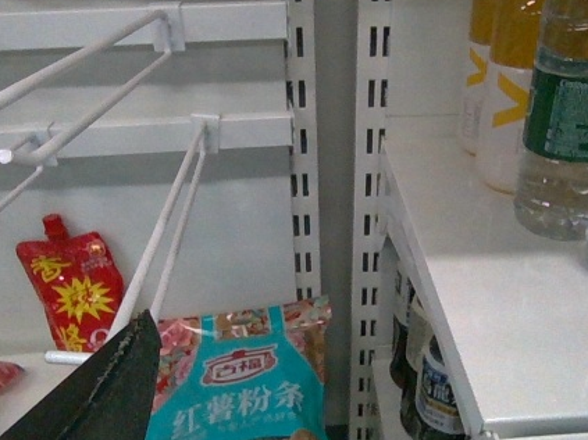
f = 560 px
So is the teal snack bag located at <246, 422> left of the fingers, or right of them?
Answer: left
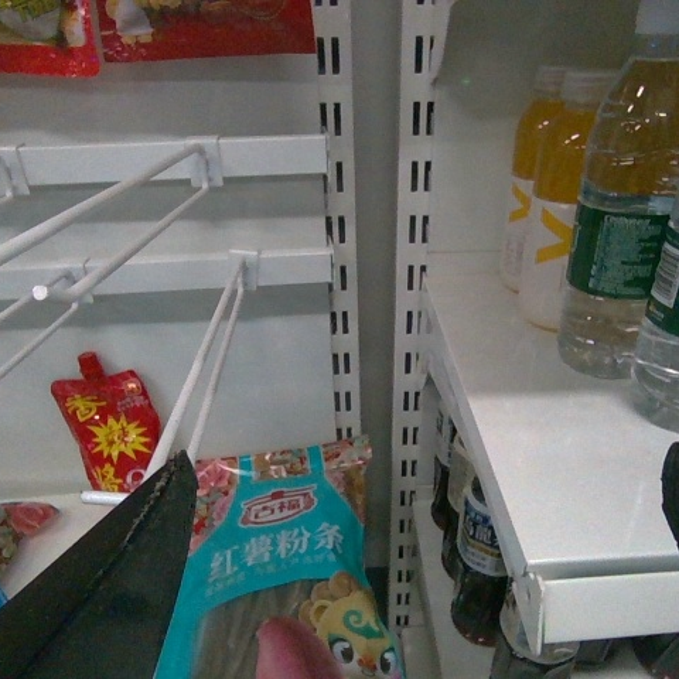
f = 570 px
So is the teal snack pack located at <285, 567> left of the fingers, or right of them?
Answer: left
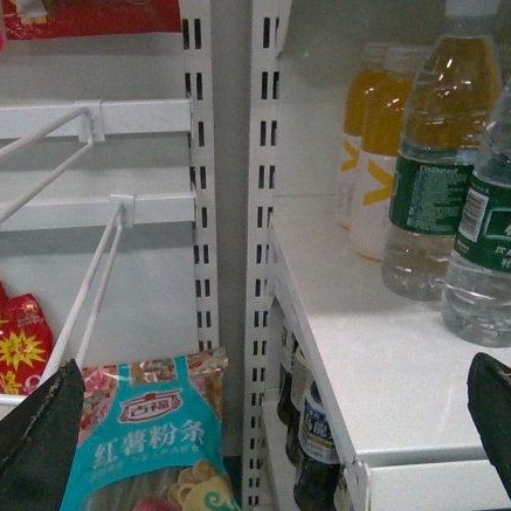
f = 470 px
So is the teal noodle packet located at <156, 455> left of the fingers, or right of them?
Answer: left
